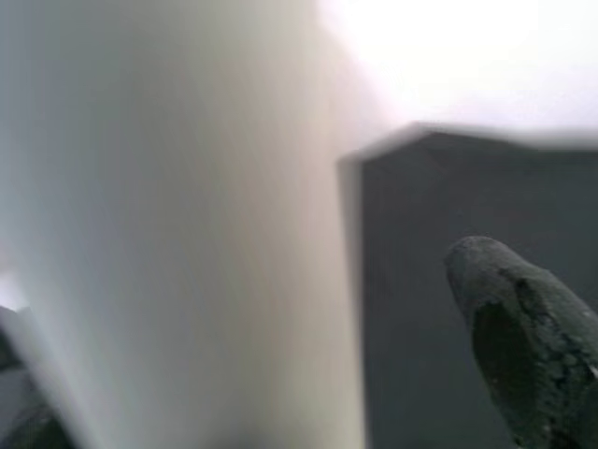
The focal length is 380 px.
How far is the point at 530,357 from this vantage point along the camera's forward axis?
62mm

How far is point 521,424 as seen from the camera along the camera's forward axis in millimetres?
63

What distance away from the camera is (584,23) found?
0.428 metres

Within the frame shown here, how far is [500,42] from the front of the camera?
0.493m

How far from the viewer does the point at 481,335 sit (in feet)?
0.244

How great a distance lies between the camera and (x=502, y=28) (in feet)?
1.588

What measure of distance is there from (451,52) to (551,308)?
0.572 m

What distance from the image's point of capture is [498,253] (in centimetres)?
8.3

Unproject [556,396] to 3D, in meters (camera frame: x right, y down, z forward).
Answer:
(0.041, 0.028, 0.059)

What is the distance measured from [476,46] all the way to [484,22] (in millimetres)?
29

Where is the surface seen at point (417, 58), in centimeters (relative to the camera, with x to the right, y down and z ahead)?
(18.7, -24.6, 58.2)

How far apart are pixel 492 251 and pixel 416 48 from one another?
0.576 m

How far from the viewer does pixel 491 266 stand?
0.258 ft

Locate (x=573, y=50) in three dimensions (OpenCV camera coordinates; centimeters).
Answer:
(32.8, -19.8, 44.5)

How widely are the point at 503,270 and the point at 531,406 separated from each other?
25 millimetres

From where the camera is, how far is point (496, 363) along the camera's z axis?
7.0 cm

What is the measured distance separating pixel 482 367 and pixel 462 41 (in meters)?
0.562
